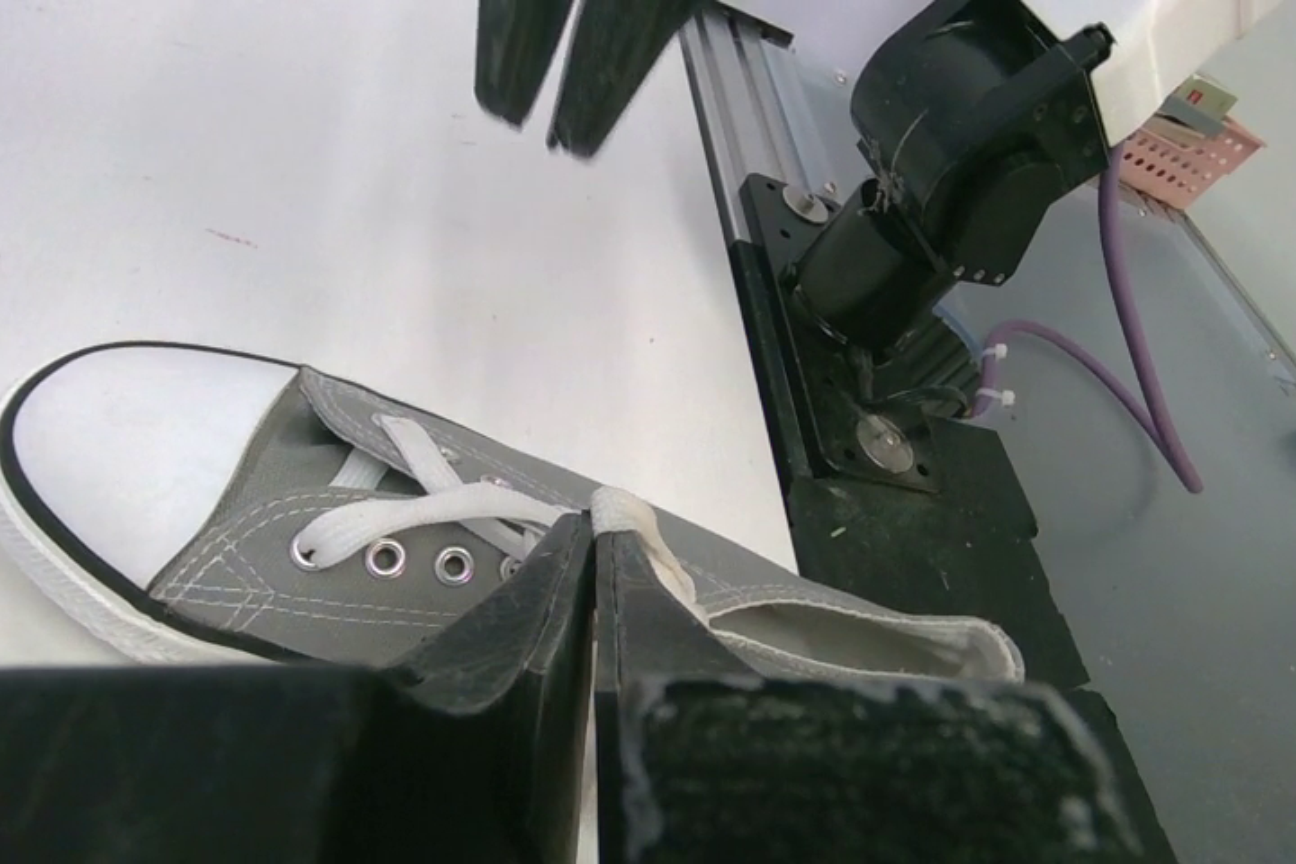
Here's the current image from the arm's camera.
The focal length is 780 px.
distance camera to the shoe seen at [247, 512]: 17 centimeters
the white rubber toe cap seen at [135, 423] - width: 5 centimeters
